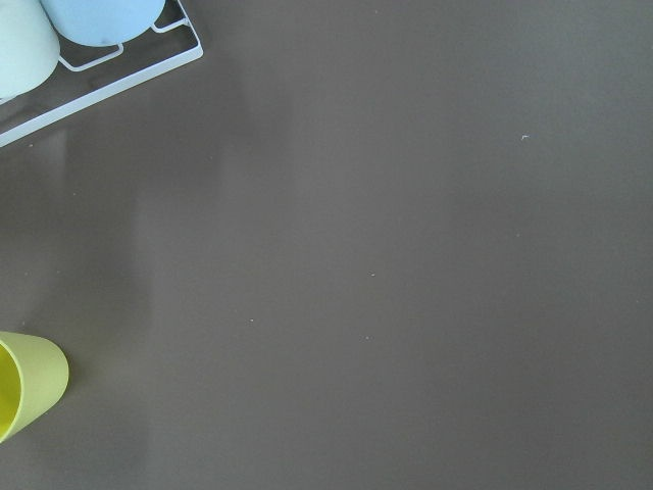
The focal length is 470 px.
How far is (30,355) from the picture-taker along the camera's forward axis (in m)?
0.30

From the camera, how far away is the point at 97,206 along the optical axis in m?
0.37

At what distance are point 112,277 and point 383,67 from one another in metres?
0.28

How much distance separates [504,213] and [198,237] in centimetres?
24.9

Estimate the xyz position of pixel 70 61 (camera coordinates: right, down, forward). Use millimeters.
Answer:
(-205, -149, 378)

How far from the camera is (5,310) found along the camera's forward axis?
1.154 feet

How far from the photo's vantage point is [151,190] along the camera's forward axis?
0.37 meters

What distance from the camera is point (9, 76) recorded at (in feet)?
0.92

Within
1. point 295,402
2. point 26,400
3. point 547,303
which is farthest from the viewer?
point 547,303

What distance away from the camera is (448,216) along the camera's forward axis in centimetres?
38.8

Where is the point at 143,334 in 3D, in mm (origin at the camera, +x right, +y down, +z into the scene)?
(-138, 65, 357)

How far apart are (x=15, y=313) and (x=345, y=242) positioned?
0.25 meters

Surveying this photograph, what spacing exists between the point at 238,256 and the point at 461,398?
0.21 meters

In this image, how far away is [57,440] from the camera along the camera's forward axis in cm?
34.3

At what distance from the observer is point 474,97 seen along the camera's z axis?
404 mm

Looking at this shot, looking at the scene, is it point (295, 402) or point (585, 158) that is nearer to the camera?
point (295, 402)

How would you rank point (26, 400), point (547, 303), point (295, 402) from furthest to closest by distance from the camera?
point (547, 303) → point (295, 402) → point (26, 400)

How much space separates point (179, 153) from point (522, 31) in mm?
314

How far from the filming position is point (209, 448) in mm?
350

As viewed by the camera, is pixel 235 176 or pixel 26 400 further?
pixel 235 176

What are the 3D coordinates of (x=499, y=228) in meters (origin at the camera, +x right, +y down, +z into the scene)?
(0.142, -0.016, 0.390)

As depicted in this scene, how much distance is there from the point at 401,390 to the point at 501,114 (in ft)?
0.80
